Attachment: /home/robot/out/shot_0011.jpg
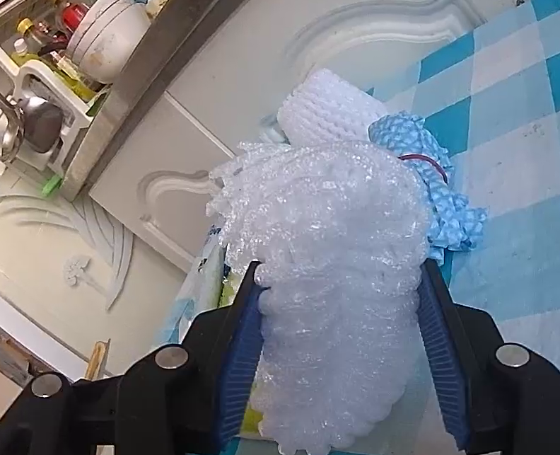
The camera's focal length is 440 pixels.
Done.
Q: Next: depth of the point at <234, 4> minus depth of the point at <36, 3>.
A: Approximately -29.8 cm.
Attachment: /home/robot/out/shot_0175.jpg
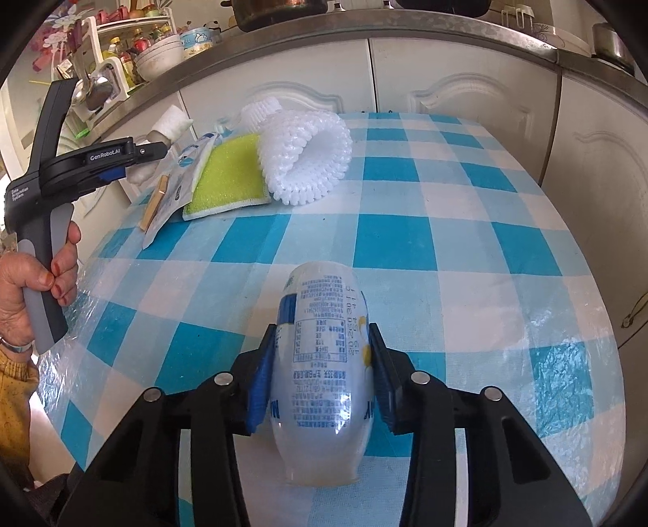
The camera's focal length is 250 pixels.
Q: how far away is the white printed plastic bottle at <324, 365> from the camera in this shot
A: I'd say 8.5 cm.
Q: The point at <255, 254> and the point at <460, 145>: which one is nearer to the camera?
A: The point at <255, 254>, it seems.
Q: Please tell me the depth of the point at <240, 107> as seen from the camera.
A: Roughly 42.0 cm from the viewpoint.
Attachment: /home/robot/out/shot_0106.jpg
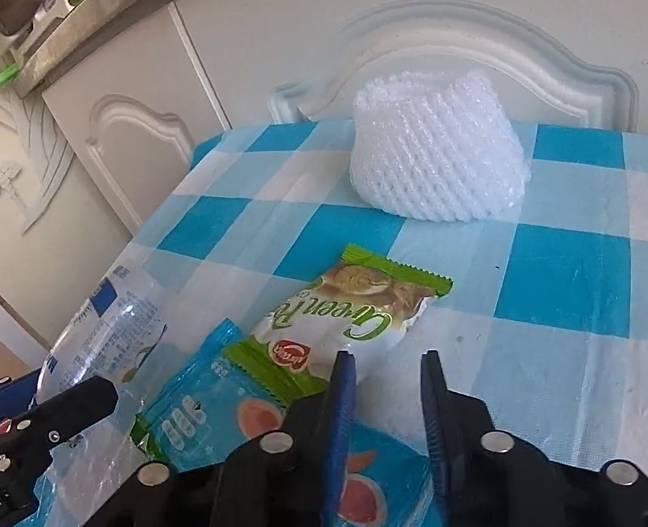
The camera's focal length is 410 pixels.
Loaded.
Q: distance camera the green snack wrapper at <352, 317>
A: Its depth is about 14.8 cm.
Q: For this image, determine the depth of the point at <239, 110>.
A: Depth: 35.9 cm.
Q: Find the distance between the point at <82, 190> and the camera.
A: I'd say 69.0 cm.
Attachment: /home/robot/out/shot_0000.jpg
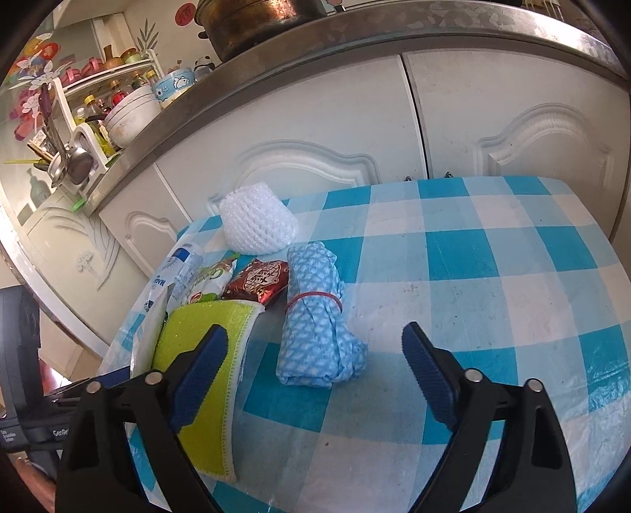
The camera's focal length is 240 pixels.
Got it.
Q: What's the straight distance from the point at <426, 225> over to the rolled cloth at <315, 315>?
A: 14.0 cm
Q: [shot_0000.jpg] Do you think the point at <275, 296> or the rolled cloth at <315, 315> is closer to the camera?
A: The rolled cloth at <315, 315>, it seems.
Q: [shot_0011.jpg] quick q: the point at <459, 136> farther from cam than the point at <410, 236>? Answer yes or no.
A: yes
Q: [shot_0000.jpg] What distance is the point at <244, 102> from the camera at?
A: About 24.3 cm from the camera.
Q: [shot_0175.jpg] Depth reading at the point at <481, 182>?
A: Somewhere near 21.2 cm.
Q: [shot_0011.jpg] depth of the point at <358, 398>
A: The point at <358, 398> sits about 12.7 cm away.
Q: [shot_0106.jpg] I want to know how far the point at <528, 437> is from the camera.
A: It's about 11.5 cm away.
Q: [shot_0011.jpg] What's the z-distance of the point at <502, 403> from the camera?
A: Around 6.8 cm.
